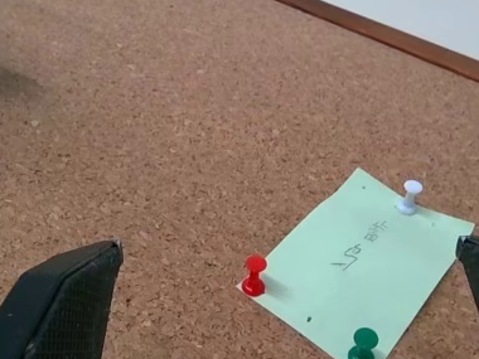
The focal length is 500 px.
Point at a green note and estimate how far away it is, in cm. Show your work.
Position in the image: (362, 270)
Edges: (304, 218), (422, 304)
Apparent span = √((422 − 304)² + (304 − 218)²) = 146 px
Real span ≈ 4.9 cm
Depth = focal length × real span ÷ apparent span = 500 × 4.9 ÷ 146 = 16.8 cm
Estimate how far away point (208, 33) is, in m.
0.278
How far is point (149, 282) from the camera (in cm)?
16.0
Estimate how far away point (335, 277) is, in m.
0.161
